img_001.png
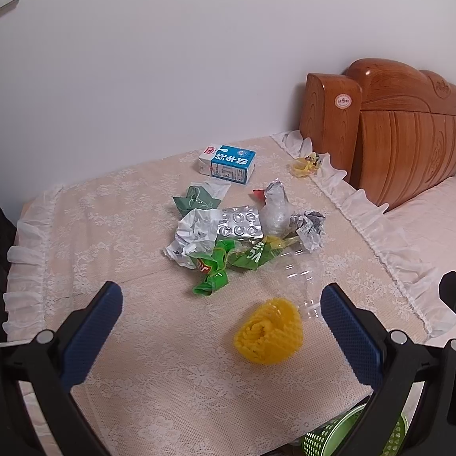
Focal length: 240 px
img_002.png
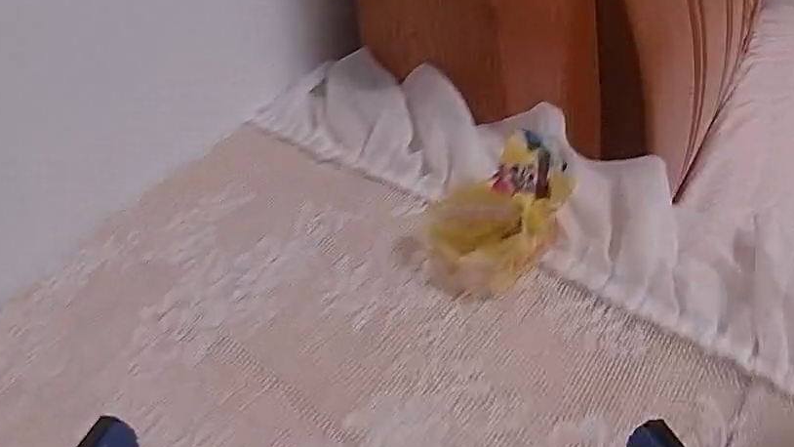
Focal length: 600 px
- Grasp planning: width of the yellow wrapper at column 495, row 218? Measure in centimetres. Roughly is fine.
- 4 centimetres
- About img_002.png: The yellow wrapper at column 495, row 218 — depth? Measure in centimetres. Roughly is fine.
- 23 centimetres
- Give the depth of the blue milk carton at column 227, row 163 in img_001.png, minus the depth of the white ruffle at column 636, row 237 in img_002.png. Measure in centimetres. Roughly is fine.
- 22 centimetres
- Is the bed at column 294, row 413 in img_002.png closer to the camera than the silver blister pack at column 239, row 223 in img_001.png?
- yep
